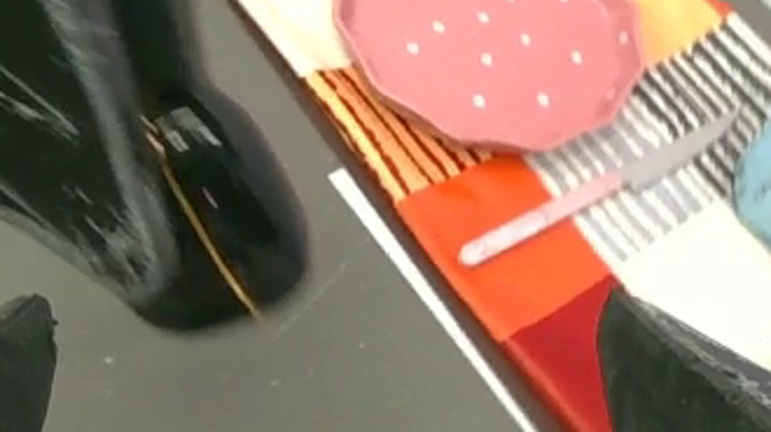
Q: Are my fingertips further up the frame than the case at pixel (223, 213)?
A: no
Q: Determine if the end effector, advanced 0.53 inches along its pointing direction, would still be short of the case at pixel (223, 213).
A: yes
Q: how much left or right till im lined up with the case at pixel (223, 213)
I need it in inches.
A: left by 0.8
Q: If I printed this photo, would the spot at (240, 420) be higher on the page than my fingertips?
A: no
